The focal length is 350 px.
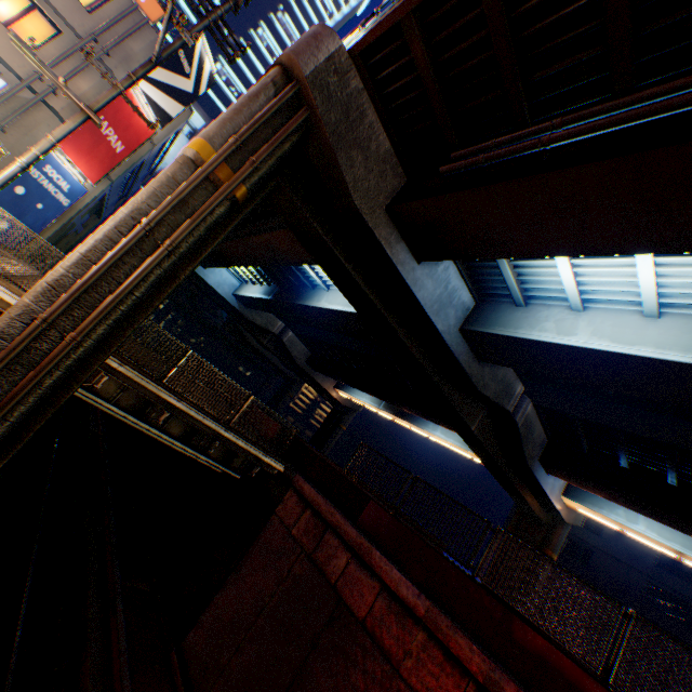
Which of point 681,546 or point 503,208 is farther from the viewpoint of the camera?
point 681,546

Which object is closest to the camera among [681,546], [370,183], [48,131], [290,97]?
[290,97]

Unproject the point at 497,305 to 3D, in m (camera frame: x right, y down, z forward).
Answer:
(5.51, -1.47, 12.54)

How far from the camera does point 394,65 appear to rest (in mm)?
8477

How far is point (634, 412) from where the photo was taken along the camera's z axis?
14.8 meters

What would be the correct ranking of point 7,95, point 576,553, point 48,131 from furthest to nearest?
point 576,553 > point 48,131 > point 7,95

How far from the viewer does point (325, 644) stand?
8258 millimetres

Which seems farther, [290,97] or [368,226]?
[368,226]

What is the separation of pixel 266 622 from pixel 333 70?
1441 centimetres

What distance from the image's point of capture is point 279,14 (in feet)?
147

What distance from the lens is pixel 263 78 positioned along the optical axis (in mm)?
8375

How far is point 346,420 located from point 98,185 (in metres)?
35.7

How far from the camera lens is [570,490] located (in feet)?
71.9

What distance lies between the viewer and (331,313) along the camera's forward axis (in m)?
20.5

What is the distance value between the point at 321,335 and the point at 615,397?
2472 centimetres

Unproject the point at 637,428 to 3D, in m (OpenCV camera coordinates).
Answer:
(12.09, 3.43, 14.35)

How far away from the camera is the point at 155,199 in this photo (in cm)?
721

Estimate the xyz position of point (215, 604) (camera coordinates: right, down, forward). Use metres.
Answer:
(-4.10, 8.15, 10.88)

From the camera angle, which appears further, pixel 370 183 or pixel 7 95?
pixel 7 95

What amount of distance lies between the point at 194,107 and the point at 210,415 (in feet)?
148

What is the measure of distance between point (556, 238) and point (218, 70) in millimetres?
50571

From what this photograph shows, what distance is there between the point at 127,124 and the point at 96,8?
428 cm

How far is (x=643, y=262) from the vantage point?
8023mm
